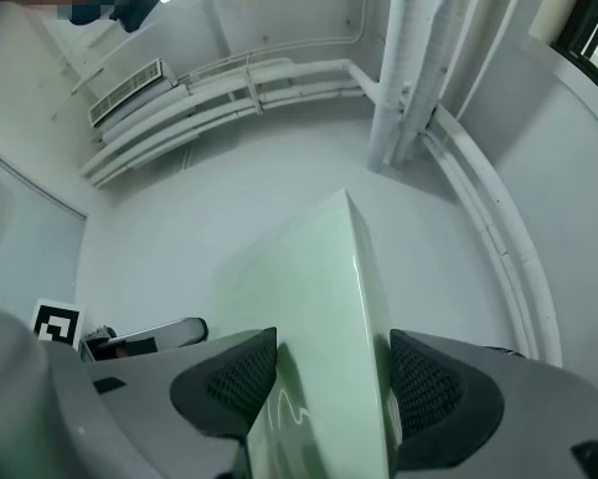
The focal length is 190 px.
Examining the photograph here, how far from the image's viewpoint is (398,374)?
2.69 inches

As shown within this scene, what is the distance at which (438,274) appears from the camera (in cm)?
91.3

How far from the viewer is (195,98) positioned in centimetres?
113.0

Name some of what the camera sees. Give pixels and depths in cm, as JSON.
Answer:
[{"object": "board", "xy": [319, 351], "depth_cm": 9.0}]

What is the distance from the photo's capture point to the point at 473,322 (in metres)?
0.771

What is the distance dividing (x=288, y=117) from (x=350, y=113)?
22.10 inches

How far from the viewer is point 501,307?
2.434 ft

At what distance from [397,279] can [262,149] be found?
1.375 meters

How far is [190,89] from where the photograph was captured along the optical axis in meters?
1.113

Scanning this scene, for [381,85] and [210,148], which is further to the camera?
[210,148]

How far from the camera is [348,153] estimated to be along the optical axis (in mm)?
1305

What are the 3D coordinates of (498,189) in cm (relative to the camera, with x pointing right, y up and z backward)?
(85.3, 23.1, -52.9)

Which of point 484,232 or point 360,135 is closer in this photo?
point 484,232

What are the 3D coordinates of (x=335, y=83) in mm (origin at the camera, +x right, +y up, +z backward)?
(236, 1201, -1185)

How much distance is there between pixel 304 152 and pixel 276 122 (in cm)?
50.0

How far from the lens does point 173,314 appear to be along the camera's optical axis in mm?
1102

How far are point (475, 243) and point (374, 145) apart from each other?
94.8 cm
